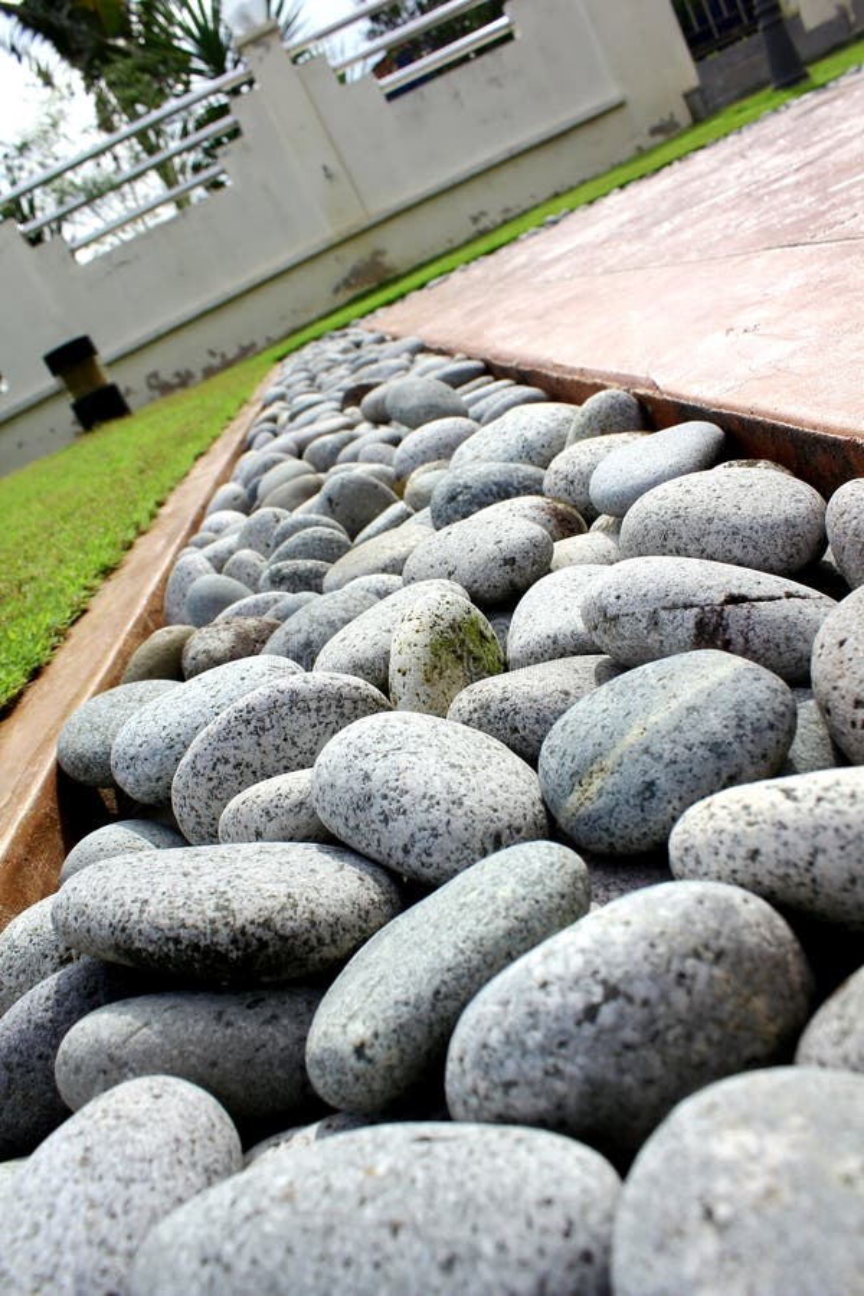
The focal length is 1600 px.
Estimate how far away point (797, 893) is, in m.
0.546
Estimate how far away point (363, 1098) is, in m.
0.567
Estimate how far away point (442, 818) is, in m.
0.663
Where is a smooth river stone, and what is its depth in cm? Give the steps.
Pixel: (631, 1015)
Edges: (450, 1096), (795, 941)
Size in pixels = √((795 - 450)² + (1096 - 941)²) = 378 px
Physical size ≈ 12.0 cm
Depth = focal length × physical size / size in pixels = 1600 × 12.0 / 378 = 50.8 cm
